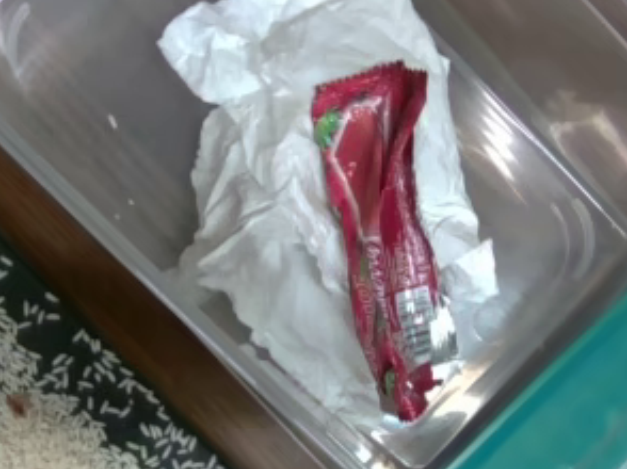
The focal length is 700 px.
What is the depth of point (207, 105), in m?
0.318
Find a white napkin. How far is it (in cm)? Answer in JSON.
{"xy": [314, 22], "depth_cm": 28.8}
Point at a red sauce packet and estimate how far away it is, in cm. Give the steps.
Pixel: (370, 105)
Opposite edges: (367, 73), (402, 419)
Apparent size = √((402 − 367)² + (419 − 73)²) = 348 px
Physical size ≈ 13.5 cm
Depth = focal length × physical size / apparent size = 700 × 13.5 / 348 = 27.2 cm
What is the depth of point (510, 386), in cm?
33.4
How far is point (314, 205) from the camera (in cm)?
27.3
